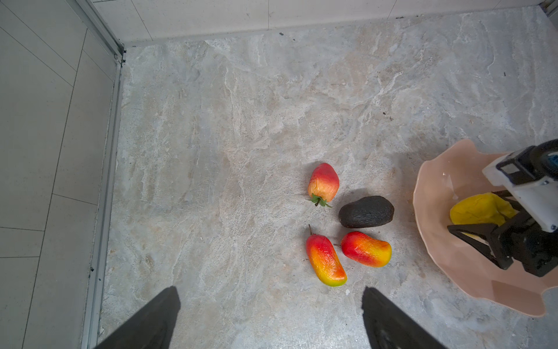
**How far does the hand have to reach forward to get level with the strawberry at (324,181)?
1: 248 millimetres
2: 455 millimetres**
1

**tcp to the red mango at (363,249) along the approach axis, how far
1: 95 millimetres
2: 177 millimetres**
2

**What lateral offset separates the red mango at (363,249) from the gripper's fingertips?
1: 152 millimetres right
2: 152 millimetres left**
1

